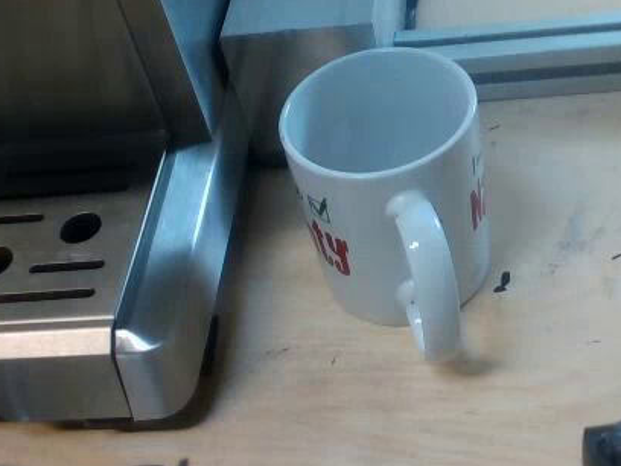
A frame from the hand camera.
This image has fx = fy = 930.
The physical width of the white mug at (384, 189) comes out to 7.8 cm.
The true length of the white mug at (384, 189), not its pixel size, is 12.0 cm.
